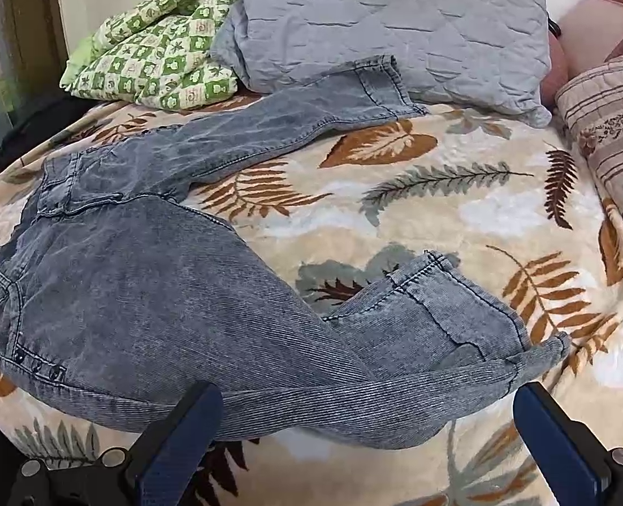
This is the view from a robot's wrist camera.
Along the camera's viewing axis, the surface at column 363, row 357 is 23.1 centimetres out.
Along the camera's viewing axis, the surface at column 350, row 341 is 23.6 centimetres out.
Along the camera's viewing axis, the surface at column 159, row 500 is 6.4 centimetres out.
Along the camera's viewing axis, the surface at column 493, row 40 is 47.6 centimetres out.
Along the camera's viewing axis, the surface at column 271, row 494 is 18.4 centimetres out.
